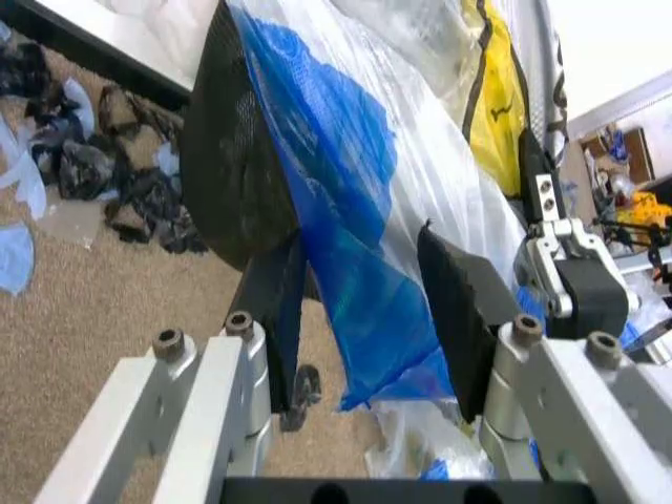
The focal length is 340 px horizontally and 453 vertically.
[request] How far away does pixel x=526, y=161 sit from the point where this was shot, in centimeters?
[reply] 23.4 centimeters
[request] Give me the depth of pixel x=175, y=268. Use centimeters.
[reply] 50.6 centimeters
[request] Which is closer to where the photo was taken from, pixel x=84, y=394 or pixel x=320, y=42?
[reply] pixel x=320, y=42
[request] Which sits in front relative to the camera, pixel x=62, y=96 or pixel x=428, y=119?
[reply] pixel x=428, y=119
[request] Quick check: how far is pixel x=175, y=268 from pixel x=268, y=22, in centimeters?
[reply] 45.5 centimeters
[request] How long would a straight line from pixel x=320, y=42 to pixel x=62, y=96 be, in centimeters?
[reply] 47.7 centimeters
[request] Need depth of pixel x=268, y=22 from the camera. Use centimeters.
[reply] 11.3 centimeters
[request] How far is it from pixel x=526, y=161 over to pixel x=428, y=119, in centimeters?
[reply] 13.6 centimeters
